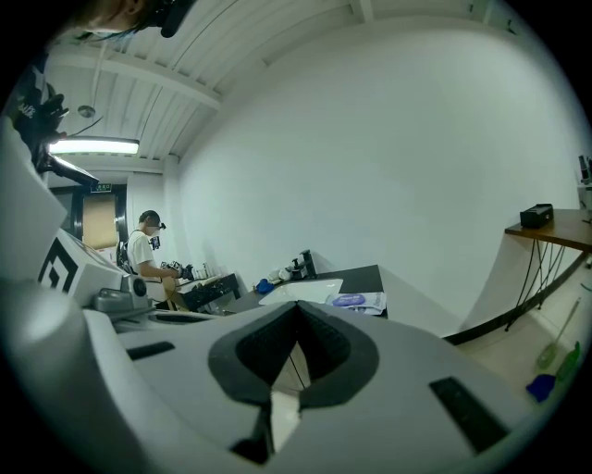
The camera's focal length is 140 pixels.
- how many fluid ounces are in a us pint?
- there are 16 us fluid ounces in a us pint.
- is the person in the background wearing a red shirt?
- no, it's white.
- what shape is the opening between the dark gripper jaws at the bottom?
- it's roughly a triangle, pointed at the top.
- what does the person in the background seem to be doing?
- they seem to be working with items on a table while wearing some kind of head-mounted gear.
- Which object, the spot at pixel (218, 261) or the pack at (356, 301), has more distance to the camera?
- the spot at pixel (218, 261)
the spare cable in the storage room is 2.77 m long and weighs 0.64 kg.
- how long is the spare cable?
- 2.77 m
